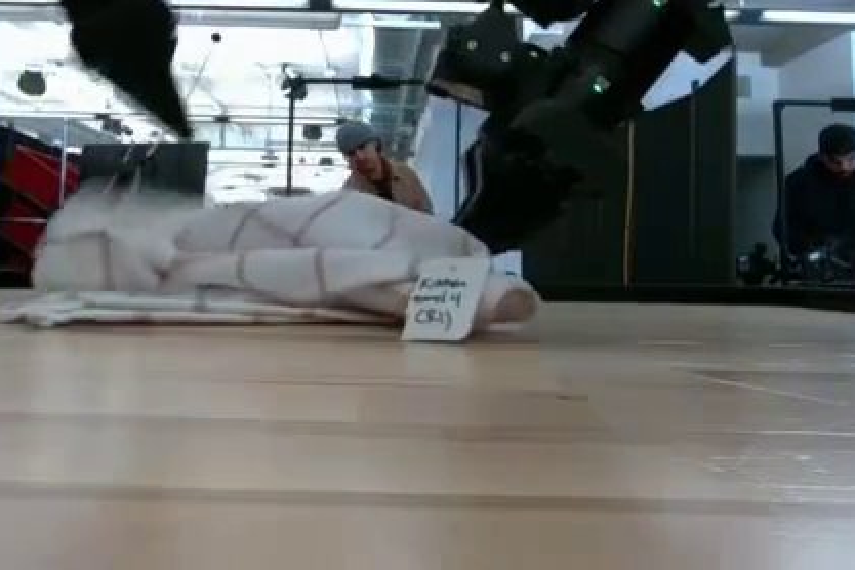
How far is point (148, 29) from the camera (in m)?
0.366
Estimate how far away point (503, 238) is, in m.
0.367
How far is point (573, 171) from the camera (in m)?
0.296
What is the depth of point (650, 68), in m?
0.370
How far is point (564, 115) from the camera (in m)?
0.296
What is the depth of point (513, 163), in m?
0.349
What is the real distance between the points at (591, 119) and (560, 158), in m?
0.023
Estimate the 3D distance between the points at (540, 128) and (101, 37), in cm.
23.5
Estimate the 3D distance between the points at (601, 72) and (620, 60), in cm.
1.2
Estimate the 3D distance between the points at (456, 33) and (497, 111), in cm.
7.0
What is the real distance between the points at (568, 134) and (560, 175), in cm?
5.7
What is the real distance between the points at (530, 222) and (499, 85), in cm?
7.7
